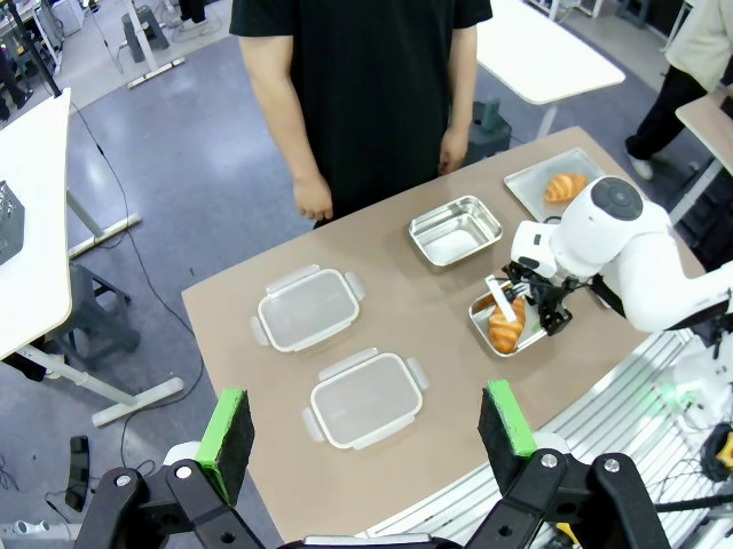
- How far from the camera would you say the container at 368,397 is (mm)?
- ~746 mm
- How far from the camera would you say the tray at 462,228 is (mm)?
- ~923 mm
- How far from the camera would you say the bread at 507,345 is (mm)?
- ~756 mm
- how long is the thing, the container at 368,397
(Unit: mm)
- ~241 mm
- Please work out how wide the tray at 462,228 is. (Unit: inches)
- ~4.7 in
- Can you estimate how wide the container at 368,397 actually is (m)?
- ~0.164 m
